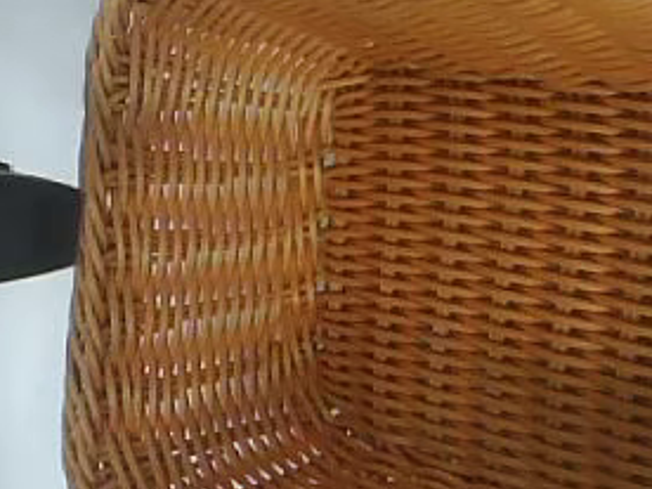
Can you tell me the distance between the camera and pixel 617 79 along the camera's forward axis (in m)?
0.320

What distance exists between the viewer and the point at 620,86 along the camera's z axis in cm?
32.3

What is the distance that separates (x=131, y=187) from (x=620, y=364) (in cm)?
15.5

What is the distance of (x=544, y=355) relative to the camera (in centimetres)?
34.7

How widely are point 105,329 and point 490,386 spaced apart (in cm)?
12.0

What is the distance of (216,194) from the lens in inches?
15.37

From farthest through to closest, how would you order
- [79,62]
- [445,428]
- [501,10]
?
[79,62] > [445,428] > [501,10]

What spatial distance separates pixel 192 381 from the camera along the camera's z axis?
396 mm

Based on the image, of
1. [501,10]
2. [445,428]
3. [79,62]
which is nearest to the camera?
[501,10]

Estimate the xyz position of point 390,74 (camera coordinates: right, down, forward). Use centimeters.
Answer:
(2.1, -5.5, 38.5)

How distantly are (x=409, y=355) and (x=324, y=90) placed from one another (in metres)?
0.092

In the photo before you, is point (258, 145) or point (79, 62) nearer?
point (258, 145)

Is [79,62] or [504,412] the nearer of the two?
[504,412]

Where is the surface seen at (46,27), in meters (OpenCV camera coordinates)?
(-0.125, -0.097, 0.536)

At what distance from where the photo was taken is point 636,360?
1.074ft

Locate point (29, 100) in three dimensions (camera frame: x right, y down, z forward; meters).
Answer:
(-0.135, -0.066, 0.546)

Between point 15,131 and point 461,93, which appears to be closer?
point 461,93

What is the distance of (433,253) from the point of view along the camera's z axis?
374 millimetres

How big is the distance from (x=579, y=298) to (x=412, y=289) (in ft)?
0.199

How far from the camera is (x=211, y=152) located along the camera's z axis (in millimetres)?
387

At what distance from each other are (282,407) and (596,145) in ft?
0.473

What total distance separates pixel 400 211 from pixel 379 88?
0.135 feet

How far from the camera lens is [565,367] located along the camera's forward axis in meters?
0.343
